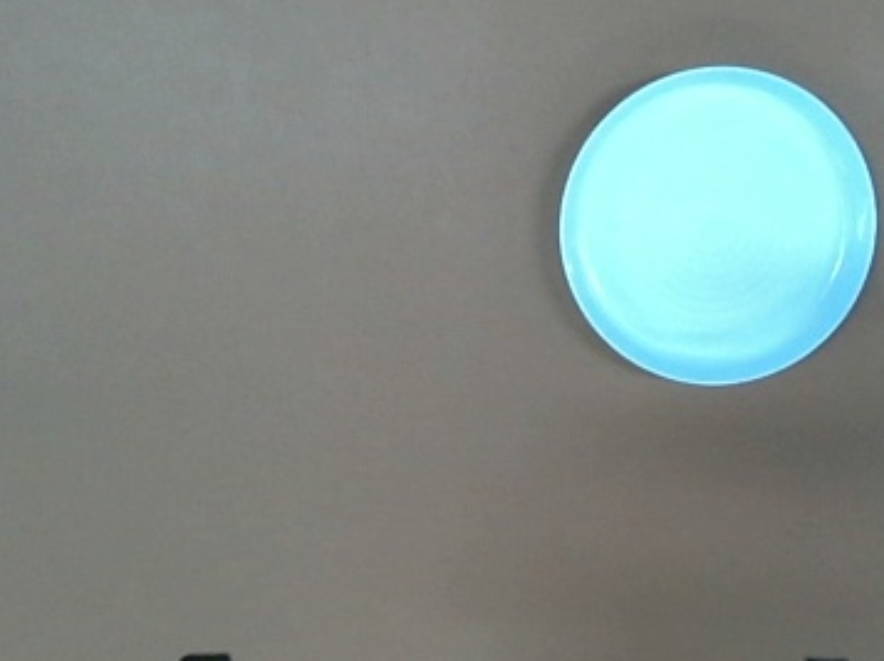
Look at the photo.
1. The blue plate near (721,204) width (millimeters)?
185
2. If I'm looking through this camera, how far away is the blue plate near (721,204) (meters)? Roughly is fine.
0.57
